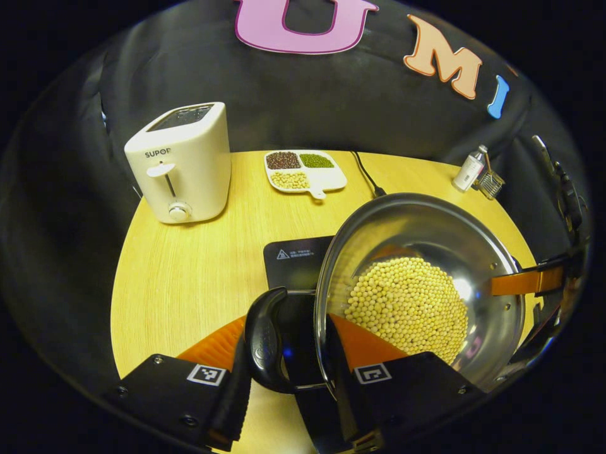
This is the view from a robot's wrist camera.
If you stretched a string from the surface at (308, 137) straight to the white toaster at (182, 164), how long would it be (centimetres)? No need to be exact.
Approx. 34 cm
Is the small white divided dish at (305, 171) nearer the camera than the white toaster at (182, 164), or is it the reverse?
The white toaster
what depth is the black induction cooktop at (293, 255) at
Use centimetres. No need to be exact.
Approx. 21 cm
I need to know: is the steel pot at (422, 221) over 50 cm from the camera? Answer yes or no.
No
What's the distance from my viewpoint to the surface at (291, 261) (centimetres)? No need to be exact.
Approx. 21 cm
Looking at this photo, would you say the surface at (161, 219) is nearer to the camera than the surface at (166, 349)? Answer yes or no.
No
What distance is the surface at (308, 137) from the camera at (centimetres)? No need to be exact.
Approx. 45 cm
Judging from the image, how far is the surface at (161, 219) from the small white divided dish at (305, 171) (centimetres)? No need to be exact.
Approx. 28 cm
